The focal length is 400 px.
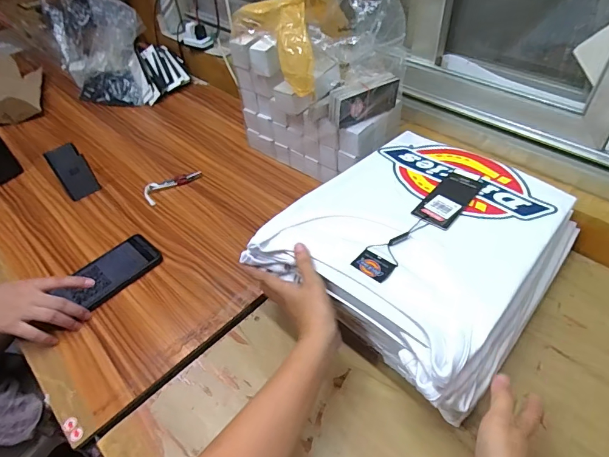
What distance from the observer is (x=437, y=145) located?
61.0 centimetres

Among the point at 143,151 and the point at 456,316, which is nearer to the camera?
the point at 456,316

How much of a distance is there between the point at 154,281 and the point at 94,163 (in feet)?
1.17

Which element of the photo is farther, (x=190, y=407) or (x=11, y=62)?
(x=11, y=62)

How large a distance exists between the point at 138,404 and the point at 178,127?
626mm

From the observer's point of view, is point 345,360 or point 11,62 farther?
point 11,62

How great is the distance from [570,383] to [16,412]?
3.195 feet

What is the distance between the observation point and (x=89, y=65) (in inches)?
40.44

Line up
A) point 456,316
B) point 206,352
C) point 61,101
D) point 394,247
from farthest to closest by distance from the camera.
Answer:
point 61,101 → point 206,352 → point 394,247 → point 456,316

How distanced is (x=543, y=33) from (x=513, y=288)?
25.74 inches

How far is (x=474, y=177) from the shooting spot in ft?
1.78

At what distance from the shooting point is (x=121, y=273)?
0.60 metres

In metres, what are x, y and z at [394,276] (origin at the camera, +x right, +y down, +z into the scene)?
(0.095, 0.050, 0.421)

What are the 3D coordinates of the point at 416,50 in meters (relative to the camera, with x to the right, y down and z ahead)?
(0.193, -0.307, 0.685)

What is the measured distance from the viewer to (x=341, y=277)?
1.371 feet

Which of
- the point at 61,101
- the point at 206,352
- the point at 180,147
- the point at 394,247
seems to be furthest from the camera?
the point at 61,101

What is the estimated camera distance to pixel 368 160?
23.10 inches

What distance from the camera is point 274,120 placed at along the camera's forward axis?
725 mm

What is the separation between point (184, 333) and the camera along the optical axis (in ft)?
1.76

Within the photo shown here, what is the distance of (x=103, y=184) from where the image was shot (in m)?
0.78

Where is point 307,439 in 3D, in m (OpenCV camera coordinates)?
(0.003, 0.227, 0.428)

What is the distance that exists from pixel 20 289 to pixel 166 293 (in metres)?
0.19

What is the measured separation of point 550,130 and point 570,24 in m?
0.34
